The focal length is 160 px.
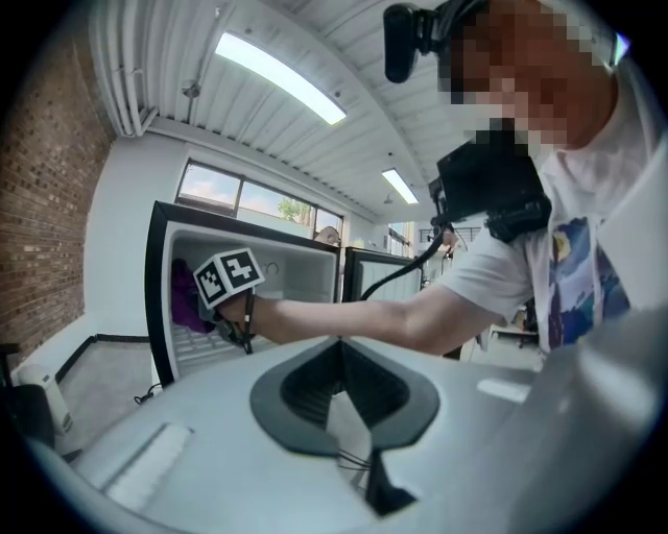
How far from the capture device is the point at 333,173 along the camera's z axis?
8.925 ft

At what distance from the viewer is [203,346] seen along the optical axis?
30.9 centimetres

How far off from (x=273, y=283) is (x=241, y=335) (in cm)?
22.9

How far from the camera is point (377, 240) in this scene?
4444mm

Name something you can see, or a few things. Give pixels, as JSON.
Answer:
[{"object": "cloth", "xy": [189, 297]}]

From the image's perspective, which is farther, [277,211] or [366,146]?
[277,211]

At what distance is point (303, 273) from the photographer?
45.5 cm

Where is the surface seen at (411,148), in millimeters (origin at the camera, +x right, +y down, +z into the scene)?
(999, -1556, 1701)

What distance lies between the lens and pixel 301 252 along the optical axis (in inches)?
13.17

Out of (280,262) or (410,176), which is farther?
(410,176)

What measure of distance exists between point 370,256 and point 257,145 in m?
2.650

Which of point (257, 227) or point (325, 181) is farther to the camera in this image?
point (325, 181)

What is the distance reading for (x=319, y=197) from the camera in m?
3.317

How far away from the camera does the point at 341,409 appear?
14.17 inches

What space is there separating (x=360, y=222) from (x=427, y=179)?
6.902ft

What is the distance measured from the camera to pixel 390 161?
2146 millimetres

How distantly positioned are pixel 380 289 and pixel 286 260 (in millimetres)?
311

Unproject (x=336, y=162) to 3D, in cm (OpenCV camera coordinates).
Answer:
(-0.8, -171.7, 235.1)
